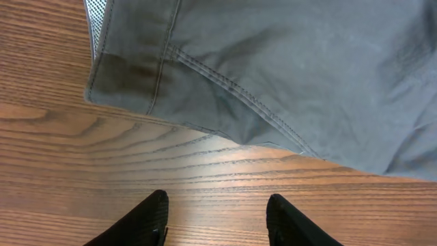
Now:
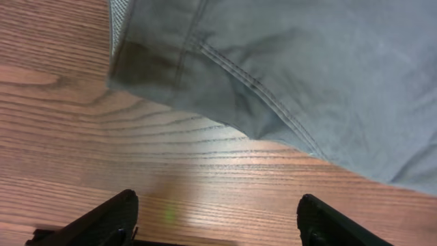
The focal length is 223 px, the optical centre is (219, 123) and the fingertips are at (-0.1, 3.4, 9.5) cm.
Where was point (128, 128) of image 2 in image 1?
[115, 157]
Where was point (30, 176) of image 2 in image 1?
[15, 208]
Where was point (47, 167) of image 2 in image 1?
[33, 198]
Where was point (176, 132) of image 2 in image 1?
[162, 159]
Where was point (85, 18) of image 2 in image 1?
[73, 58]
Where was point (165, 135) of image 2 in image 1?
[151, 162]
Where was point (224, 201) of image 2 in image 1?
[212, 223]
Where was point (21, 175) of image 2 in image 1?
[6, 207]
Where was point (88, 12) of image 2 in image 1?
[75, 53]
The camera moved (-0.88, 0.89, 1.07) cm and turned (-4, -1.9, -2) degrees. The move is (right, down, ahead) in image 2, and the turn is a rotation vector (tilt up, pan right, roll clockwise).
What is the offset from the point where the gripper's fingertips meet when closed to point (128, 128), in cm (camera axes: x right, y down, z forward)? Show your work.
In image 1: (115, 157)
Lens distortion: small
With the camera's turn undone = (115, 157) rotated by (4, 1.9, 2) degrees = (124, 137)
Shift in y = 137 - 128 = 9 px, too small to triangulate
Depth by eye ≈ 19.4 cm
Right of the camera = (x - centre x) * depth / focal length = (128 - 219) * 19.4 / 223 = -7.9 cm
Down from the camera = (y - centre y) * depth / focal length = (128 - 123) * 19.4 / 223 = 0.4 cm
From the fingertips = (right, down, depth) - fingertips = (-7.9, 0.4, 19.4) - (-0.1, 3.4, 9.5) = (-7.8, -3.0, 9.9) cm
Between the fingers? no
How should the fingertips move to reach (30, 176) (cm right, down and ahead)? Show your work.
In image 1: (15, 208)
Lens distortion: small
With the camera's turn undone = (15, 208) rotated by (4, 1.9, 2) degrees = (30, 182)
Shift in y = 182 - 176 = 6 px, too small to triangulate
Depth by eye ≈ 22.3 cm
Right of the camera ≈ -19.3 cm
Down from the camera ≈ 5.4 cm
From the fingertips = (right, down, depth) - fingertips = (-19.3, 5.4, 22.3) - (-0.1, 3.4, 9.5) = (-19.2, 2.0, 12.8) cm
Between the fingers? no
